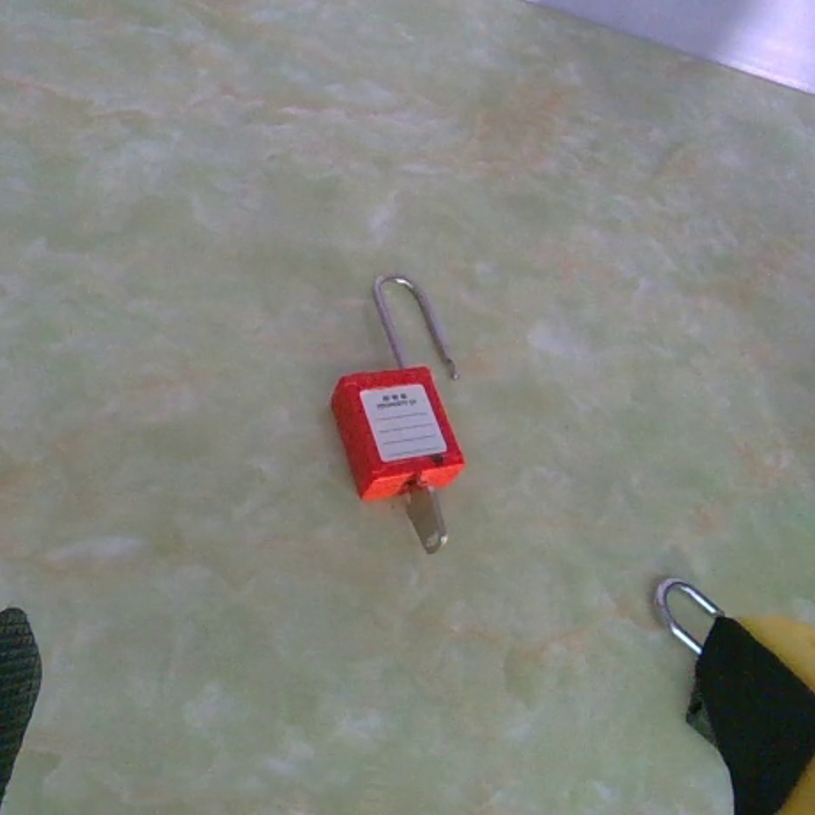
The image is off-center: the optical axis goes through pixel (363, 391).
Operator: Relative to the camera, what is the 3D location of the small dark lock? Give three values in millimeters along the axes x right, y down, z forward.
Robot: 130, 88, 280
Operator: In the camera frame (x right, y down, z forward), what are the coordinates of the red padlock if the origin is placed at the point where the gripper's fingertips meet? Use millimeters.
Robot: 12, -13, 164
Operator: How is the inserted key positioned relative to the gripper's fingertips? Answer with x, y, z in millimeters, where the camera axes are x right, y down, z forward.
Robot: 22, 19, 166
